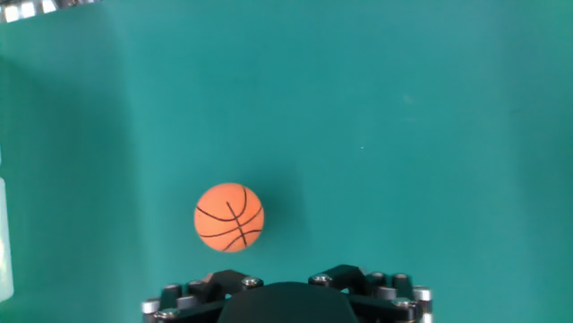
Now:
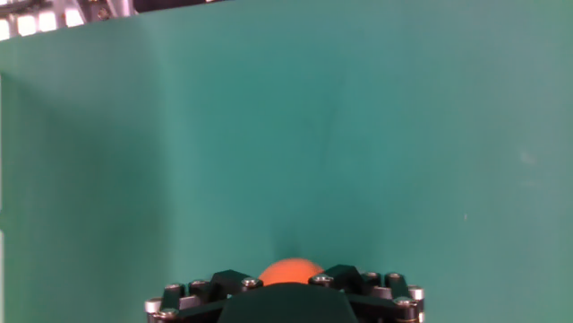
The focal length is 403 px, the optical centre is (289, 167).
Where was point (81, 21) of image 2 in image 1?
[54, 8]
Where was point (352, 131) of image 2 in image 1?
[273, 88]
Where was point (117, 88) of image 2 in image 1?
[86, 61]
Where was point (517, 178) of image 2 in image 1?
[400, 119]
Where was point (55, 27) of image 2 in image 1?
[34, 13]
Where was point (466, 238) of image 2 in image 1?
[362, 166]
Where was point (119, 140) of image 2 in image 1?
[89, 102]
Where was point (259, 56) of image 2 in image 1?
[197, 31]
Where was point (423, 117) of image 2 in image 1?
[327, 75]
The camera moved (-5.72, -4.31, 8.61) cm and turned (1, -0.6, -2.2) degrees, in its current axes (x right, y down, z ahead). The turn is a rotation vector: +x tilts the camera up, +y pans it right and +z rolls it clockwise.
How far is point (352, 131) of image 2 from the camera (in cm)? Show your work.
Match in image 1: (273, 88)
Lens distortion: small
Corrected for the turn = (273, 88) rotated by (-1, 0.6, 2.2) degrees = (280, 95)
Shift in x = 280 - 352 = -72 px
Pixels from centre = 280 - 289 = -9 px
Depth = (focal length · move right - pixels from centre · move ahead) / shift = (403 · (-5.72) - (-9) · 8.61) / (-72) = (-2305.16 - (-77.49)) / (-72) = -2227.67 / (-72) = 30.9 cm
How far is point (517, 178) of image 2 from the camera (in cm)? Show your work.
Match in image 1: (400, 119)
Lens distortion: small
Corrected for the turn = (400, 119) rotated by (-1, 0.6, 2.2) degrees = (406, 130)
Shift in x = 406 - 517 = -111 px
Pixels from centre = 406 - 289 = 117 px
Depth = (focal length · move right - pixels from centre · move ahead) / shift = (403 · (-5.72) - 117 · 8.61) / (-111) = (-2305.16 - 1007.37) / (-111) = -3312.53 / (-111) = 29.8 cm
